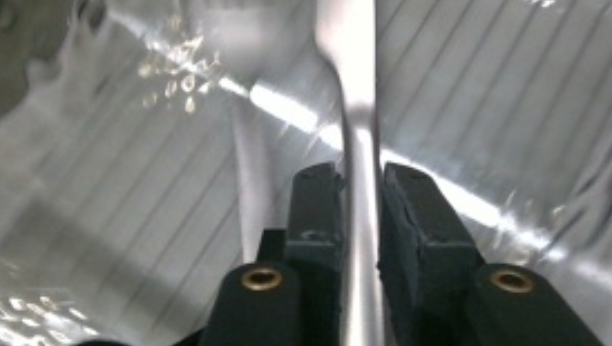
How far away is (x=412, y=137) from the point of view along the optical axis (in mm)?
159

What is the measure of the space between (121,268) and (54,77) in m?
0.061

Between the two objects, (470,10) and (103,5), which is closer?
(103,5)

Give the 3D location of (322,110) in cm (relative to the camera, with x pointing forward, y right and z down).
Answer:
(16.1, 0.6, -2.1)

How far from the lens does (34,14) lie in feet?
0.399

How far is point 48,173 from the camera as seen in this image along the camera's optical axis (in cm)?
15.9

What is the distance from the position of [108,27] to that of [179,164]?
1.86 inches

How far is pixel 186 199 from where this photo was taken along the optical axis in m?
0.156

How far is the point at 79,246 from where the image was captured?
0.508ft

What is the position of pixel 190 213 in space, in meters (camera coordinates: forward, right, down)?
(0.155, -0.037, 0.013)

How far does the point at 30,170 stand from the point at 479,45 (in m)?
0.154

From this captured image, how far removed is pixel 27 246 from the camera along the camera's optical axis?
0.509 feet

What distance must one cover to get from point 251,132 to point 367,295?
6.4 centimetres

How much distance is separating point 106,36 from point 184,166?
4.7cm

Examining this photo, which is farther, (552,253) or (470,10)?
(470,10)

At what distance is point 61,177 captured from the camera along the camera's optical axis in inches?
6.26

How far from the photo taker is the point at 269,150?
0.519ft

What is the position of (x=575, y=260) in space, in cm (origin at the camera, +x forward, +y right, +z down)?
(12.8, 7.2, 2.3)

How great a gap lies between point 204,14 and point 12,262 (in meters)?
0.103

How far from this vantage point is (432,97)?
0.162 metres
